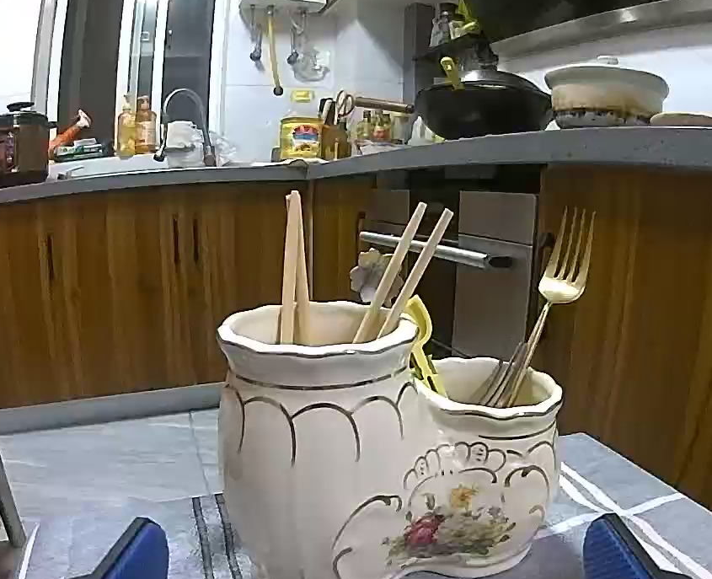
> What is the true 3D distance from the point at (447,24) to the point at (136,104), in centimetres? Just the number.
128
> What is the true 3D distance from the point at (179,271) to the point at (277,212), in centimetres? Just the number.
36
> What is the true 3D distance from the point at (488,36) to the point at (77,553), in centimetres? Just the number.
172
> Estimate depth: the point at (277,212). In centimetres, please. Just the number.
164
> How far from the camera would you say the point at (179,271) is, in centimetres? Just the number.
155
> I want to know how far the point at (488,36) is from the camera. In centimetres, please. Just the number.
152
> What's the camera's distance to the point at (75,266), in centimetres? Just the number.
142
